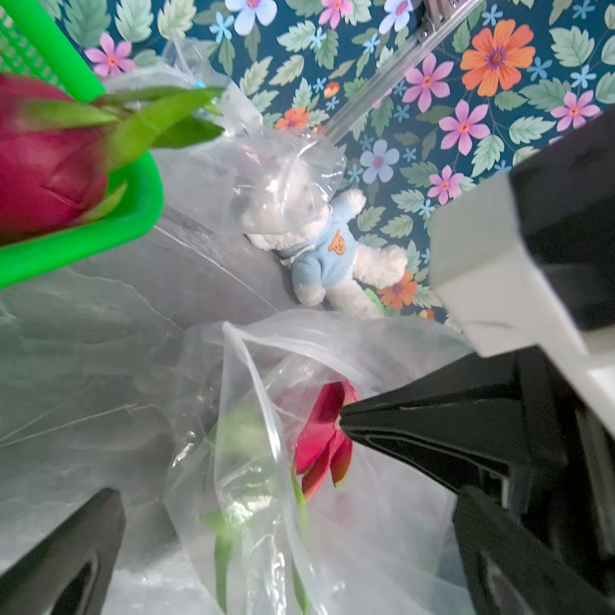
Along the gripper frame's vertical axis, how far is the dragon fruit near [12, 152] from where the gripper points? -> up by 7.6 centimetres
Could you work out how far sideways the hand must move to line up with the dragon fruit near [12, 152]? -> left by 14.3 centimetres
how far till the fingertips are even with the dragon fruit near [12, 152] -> 12.6 centimetres
